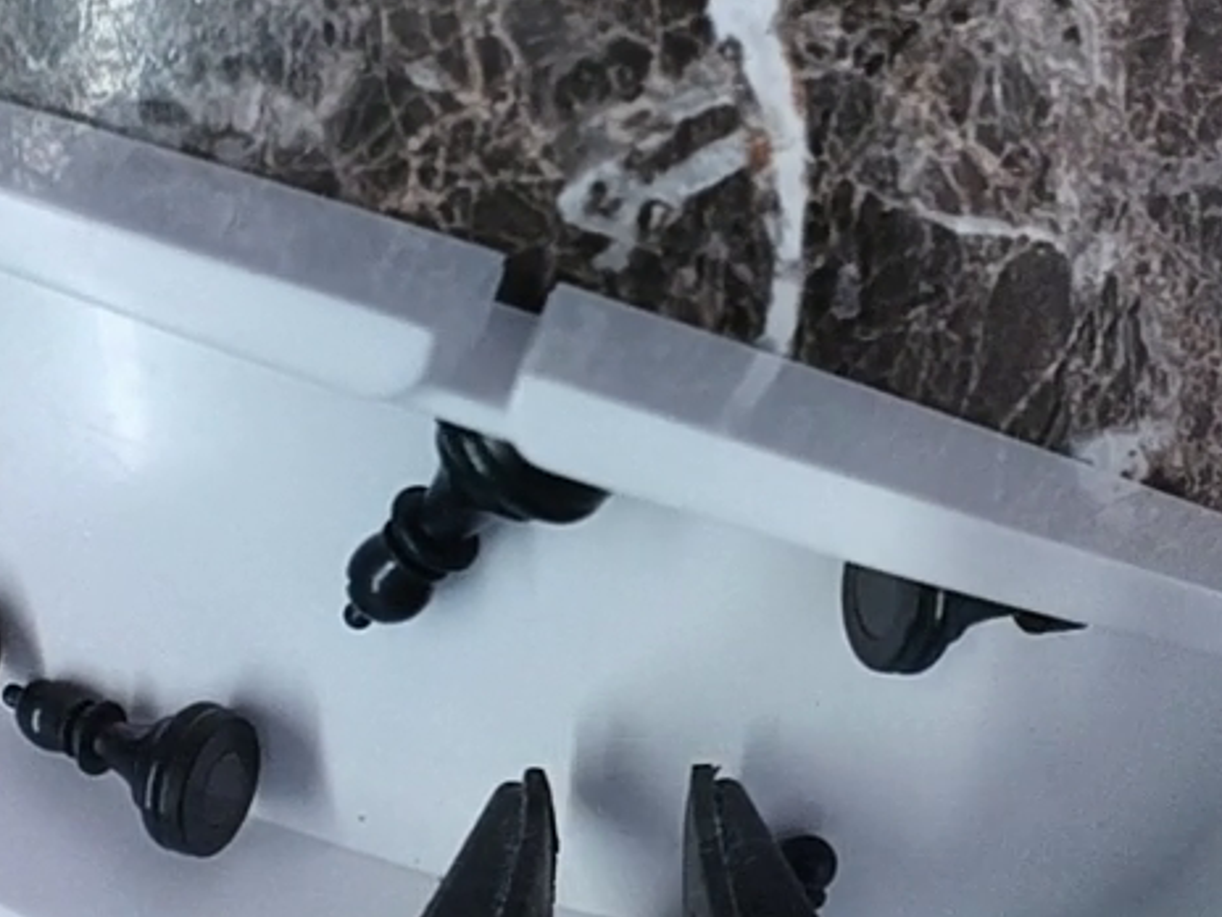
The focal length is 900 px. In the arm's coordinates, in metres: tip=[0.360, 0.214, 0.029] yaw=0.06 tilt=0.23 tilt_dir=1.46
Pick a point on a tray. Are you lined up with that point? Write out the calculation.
Tray: at (851, 478)
Going straight down, the gripper lands at: (616, 767)
Gap right in the picture ~ 0.013 m
Gap up in the picture ~ 0.051 m
Picture right, in the arm's axes = (cos(yaw), sin(yaw)) = (cos(0.06), sin(0.06)) = (0.998, 0.060)
Picture up, in the arm's axes = (-sin(yaw), cos(yaw)) = (-0.060, 0.998)
Move = gap right * picture right + gap up * picture up = 0.013 * (0.998, 0.060) + 0.051 * (-0.060, 0.998) = (0.010, 0.052) m
Target = tip + move = (0.360, 0.214) + (0.010, 0.052) = (0.370, 0.266) m
Length of the move = sqrt(0.010**2 + 0.052**2) = 0.053 m
Lined up (within 0.02 m)? 0.053 >= 0.02, so no
